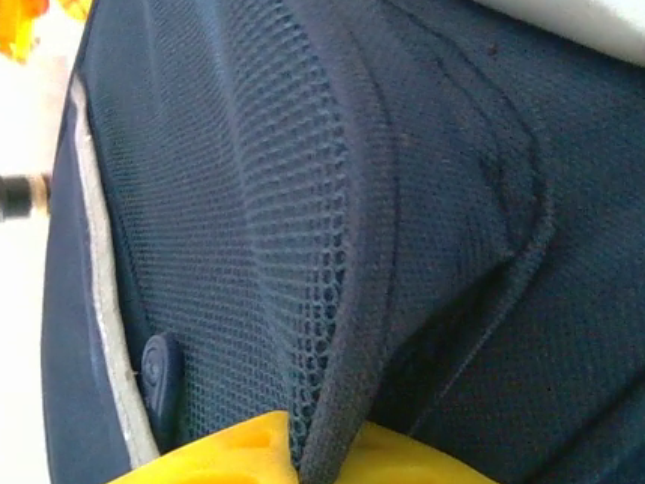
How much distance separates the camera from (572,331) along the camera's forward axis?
91mm

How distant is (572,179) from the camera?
9.2 cm

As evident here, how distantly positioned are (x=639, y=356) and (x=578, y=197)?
0.083 ft

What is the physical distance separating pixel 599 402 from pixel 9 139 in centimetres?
70.7

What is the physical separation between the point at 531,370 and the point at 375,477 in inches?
1.31

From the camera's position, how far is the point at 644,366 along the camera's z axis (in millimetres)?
89

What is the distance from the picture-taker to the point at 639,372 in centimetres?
8.9

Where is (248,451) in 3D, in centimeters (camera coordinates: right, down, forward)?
(-1.0, 2.7, 7.8)

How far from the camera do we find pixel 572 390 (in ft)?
0.299

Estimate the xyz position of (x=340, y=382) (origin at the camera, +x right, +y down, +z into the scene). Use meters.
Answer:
(0.002, 0.017, 0.073)

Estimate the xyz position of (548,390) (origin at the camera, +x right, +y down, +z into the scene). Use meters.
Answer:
(0.034, 0.022, 0.092)

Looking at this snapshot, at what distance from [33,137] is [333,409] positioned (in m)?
0.703

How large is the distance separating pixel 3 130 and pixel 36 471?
399 millimetres

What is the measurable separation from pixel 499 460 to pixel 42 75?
723mm

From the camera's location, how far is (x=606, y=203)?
92 millimetres

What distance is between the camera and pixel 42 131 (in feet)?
2.231

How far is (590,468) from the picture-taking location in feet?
0.294

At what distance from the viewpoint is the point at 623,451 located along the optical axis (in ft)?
0.289
